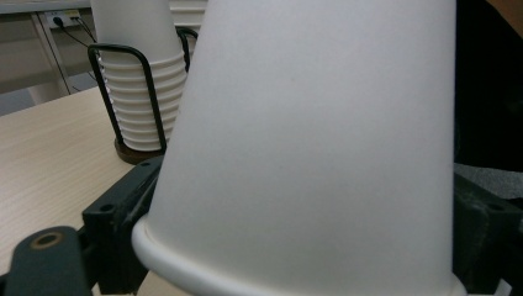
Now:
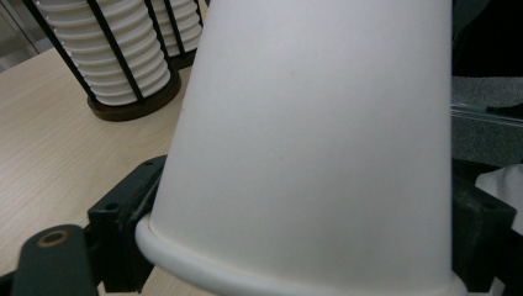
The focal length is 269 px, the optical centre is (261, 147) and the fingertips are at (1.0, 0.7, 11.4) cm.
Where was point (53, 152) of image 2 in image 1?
[74, 185]
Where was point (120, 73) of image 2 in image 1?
[152, 123]
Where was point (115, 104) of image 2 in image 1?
[140, 149]
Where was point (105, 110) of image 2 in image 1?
[129, 153]
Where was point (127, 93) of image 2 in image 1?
[154, 141]
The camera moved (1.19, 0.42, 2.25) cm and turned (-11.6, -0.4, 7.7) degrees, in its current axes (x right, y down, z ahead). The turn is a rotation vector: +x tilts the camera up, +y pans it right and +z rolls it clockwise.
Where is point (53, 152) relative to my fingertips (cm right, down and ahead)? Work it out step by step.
In image 1: (74, 185)
Lens distortion: small
With the camera's turn undone = (74, 185) rotated by (11.6, 0.4, -7.7) degrees = (83, 154)
Disparity in x = 83 - 53 = 30 px
Pixels from centre = 83 - 261 = -178 px
Depth = (focal length * move right - pixels from centre * move ahead) / disparity = (269 * 1.19 - (-178) * 2.25) / 30 = (320.11 - (-400.5)) / 30 = 720.61 / 30 = 24.0 cm
Right of the camera ~ -18.8 cm
Down from the camera ~ 0.4 cm
Offset = (right, down, depth) - fingertips = (-18.8, 0.4, 24.0) - (1.0, 0.7, 11.4) = (-19.8, -0.3, 12.6) cm
Between the fingers? no
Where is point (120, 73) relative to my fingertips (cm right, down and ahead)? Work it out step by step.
In image 1: (152, 123)
Lens distortion: small
With the camera's turn undone = (152, 123) rotated by (11.6, 0.4, -7.7) degrees = (144, 82)
Disparity in x = 144 - 120 = 24 px
Pixels from centre = 144 - 261 = -117 px
Depth = (focal length * move right - pixels from centre * move ahead) / disparity = (269 * 1.19 - (-117) * 2.25) / 24 = (320.11 - (-263.25)) / 24 = 583.36 / 24 = 24.3 cm
Right of the camera ~ -12.9 cm
Down from the camera ~ -6.8 cm
Offset = (right, down, depth) - fingertips = (-12.9, -6.8, 24.3) - (1.0, 0.7, 11.4) = (-13.9, -7.5, 12.9) cm
Between the fingers? no
